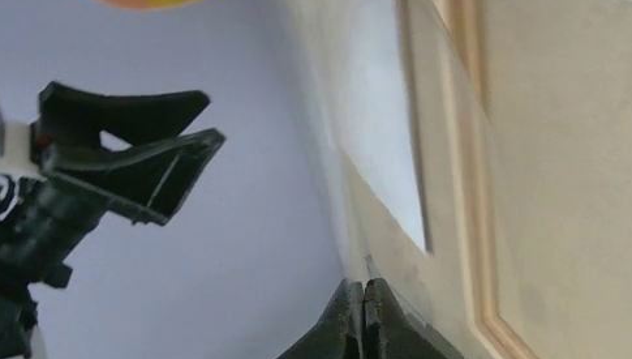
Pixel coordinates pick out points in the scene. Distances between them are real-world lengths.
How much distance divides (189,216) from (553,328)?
59.9 centimetres

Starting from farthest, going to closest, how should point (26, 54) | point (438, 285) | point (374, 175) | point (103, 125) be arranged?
point (26, 54) → point (374, 175) → point (438, 285) → point (103, 125)

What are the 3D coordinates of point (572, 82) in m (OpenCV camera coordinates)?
(0.130, -0.049, 0.279)

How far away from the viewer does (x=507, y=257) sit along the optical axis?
418 millimetres

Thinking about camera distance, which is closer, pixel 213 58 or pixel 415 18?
pixel 415 18

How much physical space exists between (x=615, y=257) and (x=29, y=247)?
1.387ft

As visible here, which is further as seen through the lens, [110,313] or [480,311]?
[110,313]

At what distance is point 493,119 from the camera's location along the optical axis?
1.207 ft

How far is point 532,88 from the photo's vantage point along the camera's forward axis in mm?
314

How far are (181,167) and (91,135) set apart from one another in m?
0.08

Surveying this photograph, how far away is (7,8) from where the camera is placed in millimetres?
757

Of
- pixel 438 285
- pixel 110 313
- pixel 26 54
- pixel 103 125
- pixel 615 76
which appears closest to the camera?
pixel 615 76

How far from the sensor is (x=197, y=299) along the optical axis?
2.938 feet

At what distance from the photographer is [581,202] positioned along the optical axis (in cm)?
30.3

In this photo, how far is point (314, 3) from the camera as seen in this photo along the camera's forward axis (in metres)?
0.68

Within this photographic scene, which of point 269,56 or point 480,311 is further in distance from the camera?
point 269,56

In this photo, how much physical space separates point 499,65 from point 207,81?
555mm

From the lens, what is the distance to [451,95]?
41.7cm

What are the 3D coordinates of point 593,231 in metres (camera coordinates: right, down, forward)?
(0.155, 0.029, 0.300)

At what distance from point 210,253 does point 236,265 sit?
0.147ft

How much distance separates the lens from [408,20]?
1.453 ft

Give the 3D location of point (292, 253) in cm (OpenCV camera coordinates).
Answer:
(-3.6, 12.0, 91.3)

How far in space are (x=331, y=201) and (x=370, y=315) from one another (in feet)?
2.62
